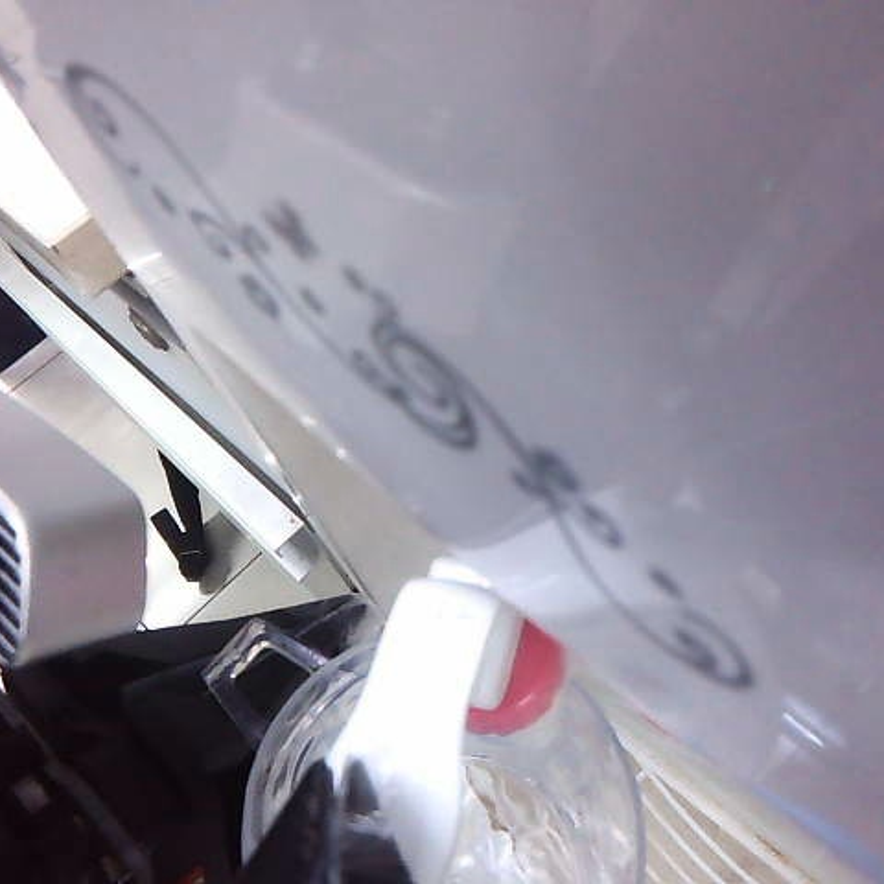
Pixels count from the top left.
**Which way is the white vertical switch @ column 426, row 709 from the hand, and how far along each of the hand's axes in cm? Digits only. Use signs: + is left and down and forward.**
(-1.1, -0.1, 0.7)

